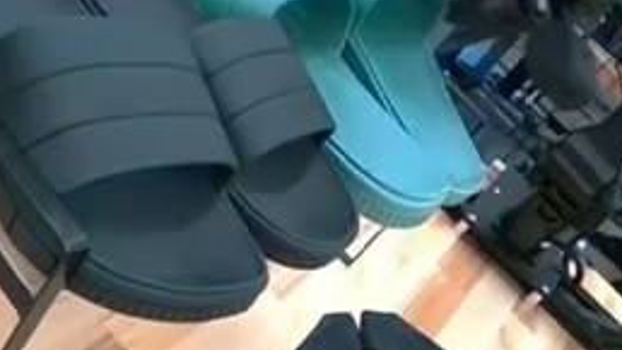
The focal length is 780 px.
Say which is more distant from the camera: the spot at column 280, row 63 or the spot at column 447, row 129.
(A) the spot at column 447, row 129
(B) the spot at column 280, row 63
(A)

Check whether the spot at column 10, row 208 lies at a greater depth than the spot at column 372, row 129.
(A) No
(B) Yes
(A)

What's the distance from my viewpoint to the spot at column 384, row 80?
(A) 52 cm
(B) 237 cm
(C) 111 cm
(A)

